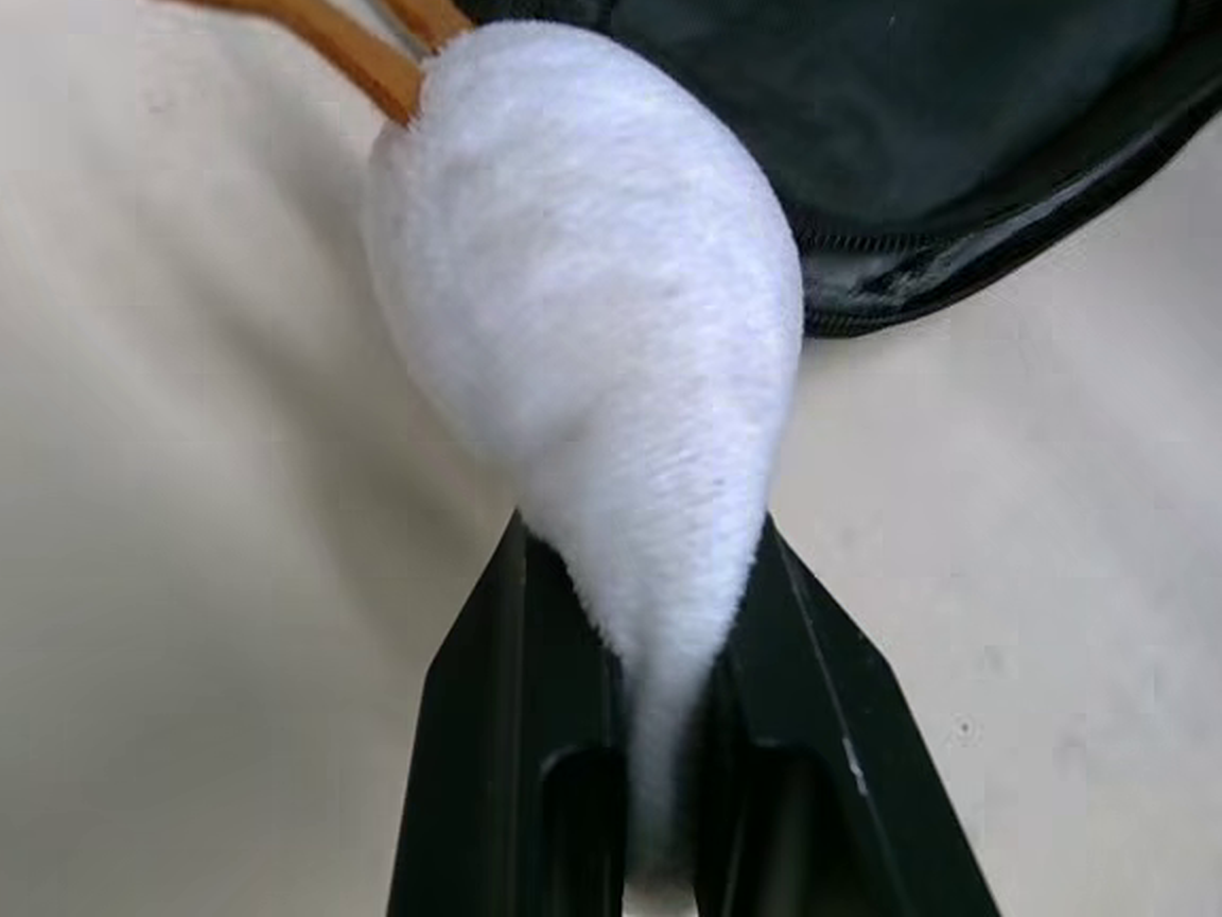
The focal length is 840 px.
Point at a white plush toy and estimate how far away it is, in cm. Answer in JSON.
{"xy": [582, 257], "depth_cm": 6.7}
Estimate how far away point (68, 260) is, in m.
0.128
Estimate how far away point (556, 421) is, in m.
0.066
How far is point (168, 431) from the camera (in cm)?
12.1
